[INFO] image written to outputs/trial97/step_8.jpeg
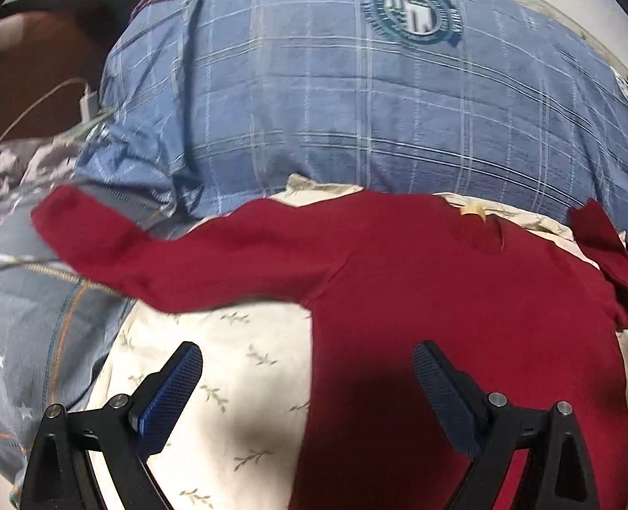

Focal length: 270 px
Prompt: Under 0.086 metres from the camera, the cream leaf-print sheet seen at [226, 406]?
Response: No

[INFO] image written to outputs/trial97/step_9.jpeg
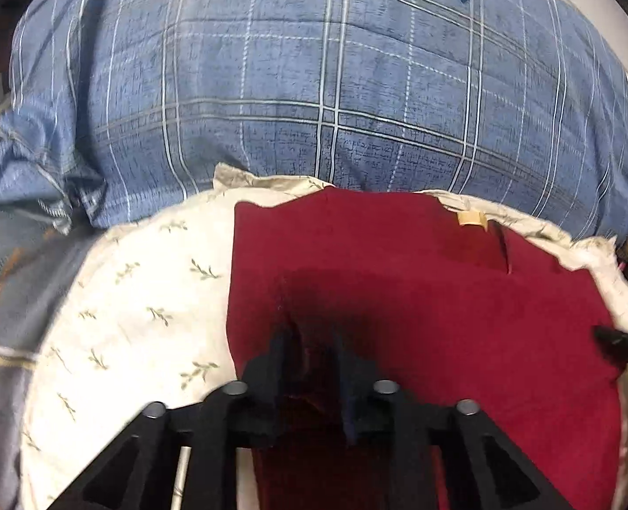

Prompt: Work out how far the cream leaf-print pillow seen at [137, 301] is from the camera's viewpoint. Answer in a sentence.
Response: I'd estimate 0.163 metres.

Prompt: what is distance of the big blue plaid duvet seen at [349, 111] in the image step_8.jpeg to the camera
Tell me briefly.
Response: Roughly 0.337 metres from the viewpoint.

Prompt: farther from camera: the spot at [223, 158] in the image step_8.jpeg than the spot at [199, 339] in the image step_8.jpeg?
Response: Yes

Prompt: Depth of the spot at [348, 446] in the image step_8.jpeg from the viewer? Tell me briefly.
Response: 0.139 metres from the camera.

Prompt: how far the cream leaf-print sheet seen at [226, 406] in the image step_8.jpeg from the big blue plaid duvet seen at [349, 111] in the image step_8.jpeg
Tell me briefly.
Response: approx 0.369 metres

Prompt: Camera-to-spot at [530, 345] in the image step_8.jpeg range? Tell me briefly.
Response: Estimated at 0.176 metres.

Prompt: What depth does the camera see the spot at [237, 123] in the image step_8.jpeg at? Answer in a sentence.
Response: I'd estimate 0.353 metres.

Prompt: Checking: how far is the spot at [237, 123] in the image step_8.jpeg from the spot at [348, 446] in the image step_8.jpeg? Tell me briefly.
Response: Around 0.402 metres.

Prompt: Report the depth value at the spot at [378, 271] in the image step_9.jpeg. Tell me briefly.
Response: Approximately 0.177 metres.

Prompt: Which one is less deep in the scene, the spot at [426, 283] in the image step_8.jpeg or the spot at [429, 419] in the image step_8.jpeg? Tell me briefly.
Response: The spot at [429, 419] in the image step_8.jpeg, I think.

